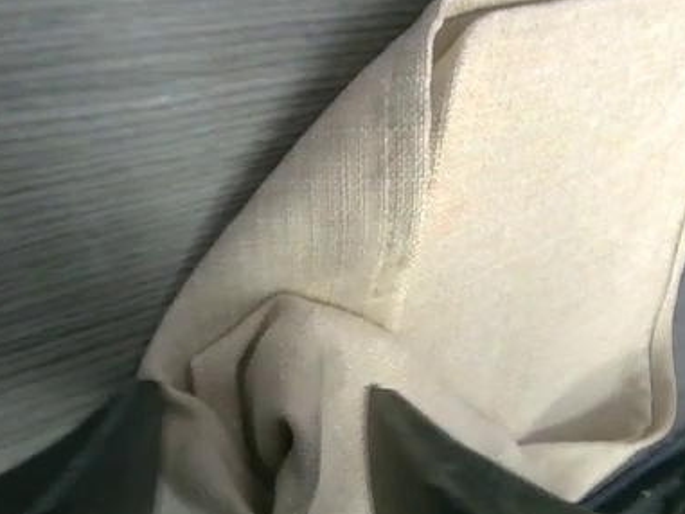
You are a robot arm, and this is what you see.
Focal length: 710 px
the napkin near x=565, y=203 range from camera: 233 mm
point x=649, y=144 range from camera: 254 mm
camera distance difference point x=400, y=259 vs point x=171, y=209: 29 mm
